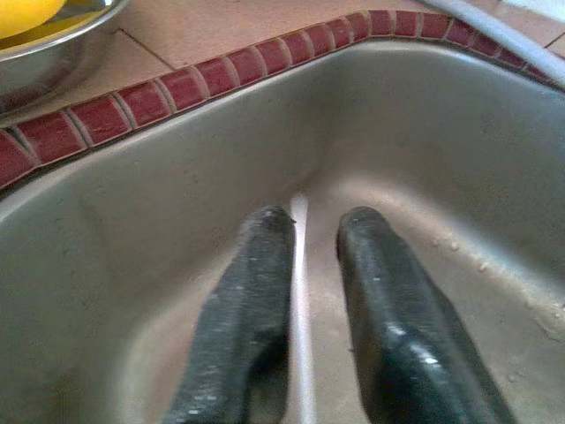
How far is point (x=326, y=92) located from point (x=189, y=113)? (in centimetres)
Approx. 10.9 centimetres
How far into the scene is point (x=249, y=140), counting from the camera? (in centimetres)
Approx. 22.2 centimetres
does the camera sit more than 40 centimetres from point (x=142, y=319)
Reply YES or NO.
NO
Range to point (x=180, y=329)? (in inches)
Approx. 9.7 inches
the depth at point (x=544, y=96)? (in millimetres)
Approx. 214 millimetres
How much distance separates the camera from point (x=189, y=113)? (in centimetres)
Approx. 17.7 centimetres
